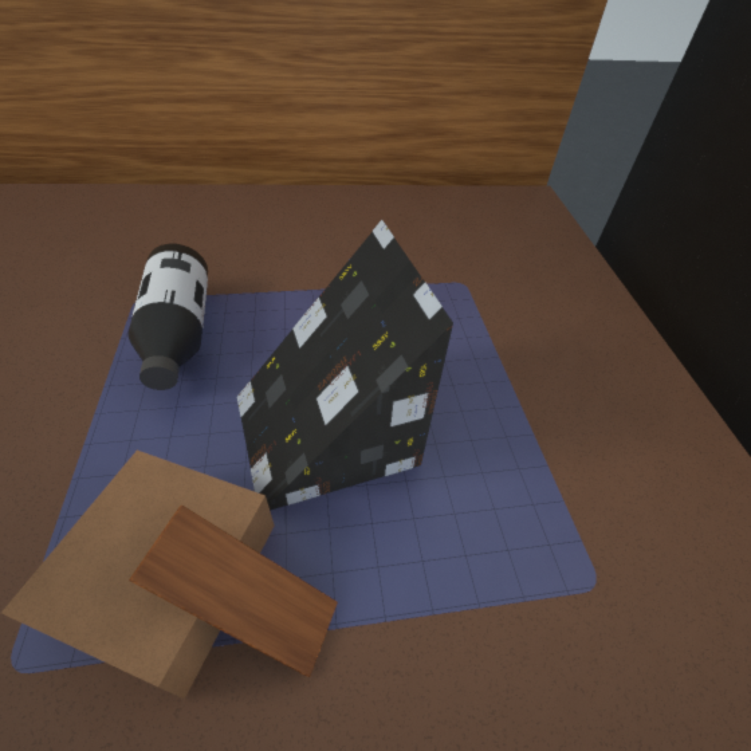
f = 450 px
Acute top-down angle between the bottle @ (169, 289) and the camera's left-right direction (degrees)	79°
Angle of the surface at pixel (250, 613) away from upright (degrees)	52°
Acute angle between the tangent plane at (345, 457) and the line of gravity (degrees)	0°
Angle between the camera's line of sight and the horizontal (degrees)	48°
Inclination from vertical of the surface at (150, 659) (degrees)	90°
